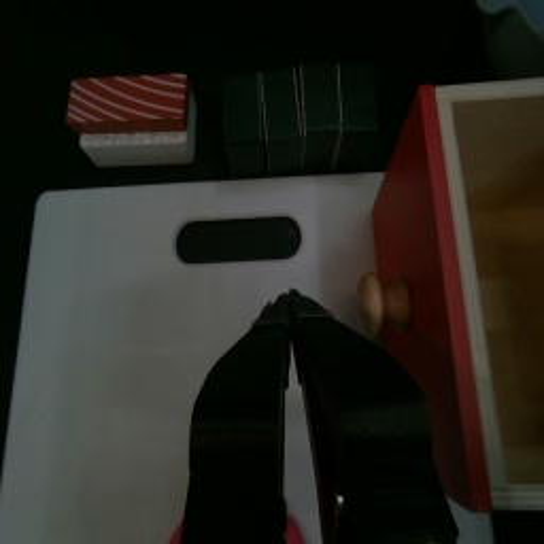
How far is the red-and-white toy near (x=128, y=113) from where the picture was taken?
0.219m

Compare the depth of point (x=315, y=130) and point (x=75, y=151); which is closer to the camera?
point (x=315, y=130)

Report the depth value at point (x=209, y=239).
0.224m

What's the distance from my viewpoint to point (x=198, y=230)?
0.225m

